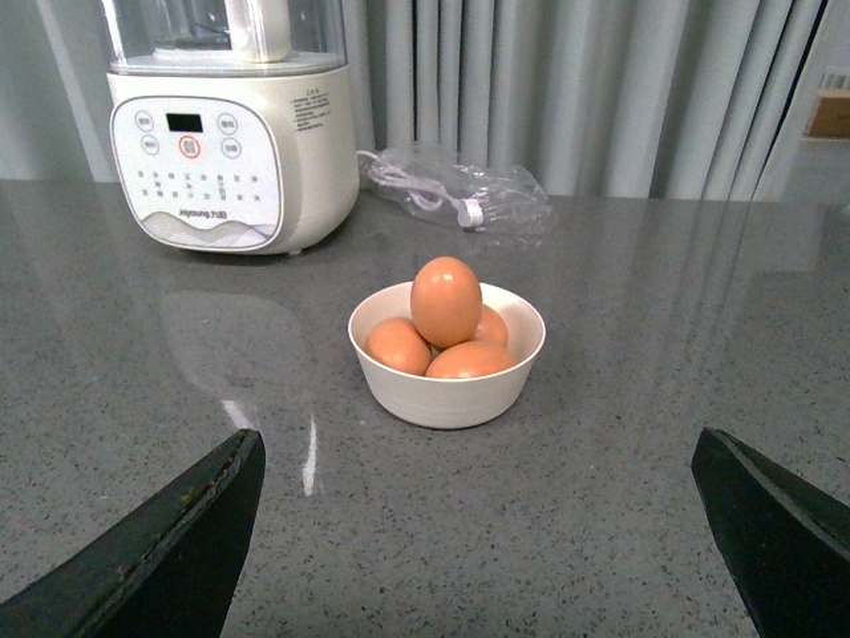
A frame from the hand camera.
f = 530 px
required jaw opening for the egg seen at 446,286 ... 0.041 m
